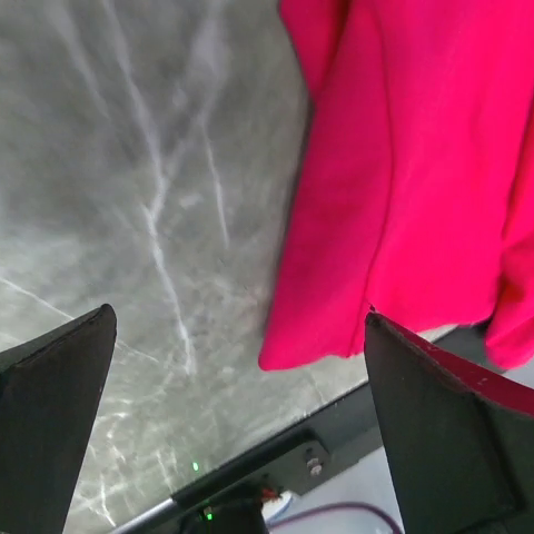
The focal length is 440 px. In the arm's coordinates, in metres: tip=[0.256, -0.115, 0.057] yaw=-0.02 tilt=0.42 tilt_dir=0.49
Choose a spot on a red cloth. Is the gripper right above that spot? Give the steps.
Red cloth: pixel (453, 205)
Spot straight below the gripper: (198, 240)
Error right in the picture ≈ 0.132 m
Error up in the picture ≈ -0.006 m (measured parallel to the ground, though from here the point appears above the landing spot)
Picture right, in the arm's axes = (cos(yaw), sin(yaw)) = (cos(-0.02), sin(-0.02)) = (1.000, -0.020)
Picture up, in the arm's axes = (-sin(yaw), cos(yaw)) = (0.020, 1.000)
Move = error right × picture right + error up × picture up = 0.132 × (1.000, -0.020) + (-0.006) × (0.020, 1.000) = (0.132, -0.009) m
Target = tip + move = (0.256, -0.115) + (0.132, -0.009) = (0.388, -0.124) m
Length of the move = √(0.132² + (-0.009)²) = 0.132 m
Lined up (within 0.02 m)? 0.132 ≥ 0.02, so no
